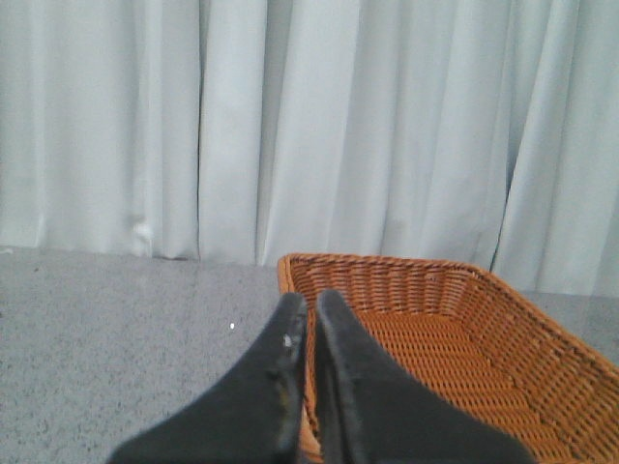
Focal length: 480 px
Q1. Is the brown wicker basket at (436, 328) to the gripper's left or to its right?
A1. My answer: right.

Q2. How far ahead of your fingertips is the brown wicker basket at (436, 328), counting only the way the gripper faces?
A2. 0.335 metres ahead.

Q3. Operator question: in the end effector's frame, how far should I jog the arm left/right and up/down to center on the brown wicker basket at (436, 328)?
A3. You'd move 0.140 metres right and 0.222 metres down.

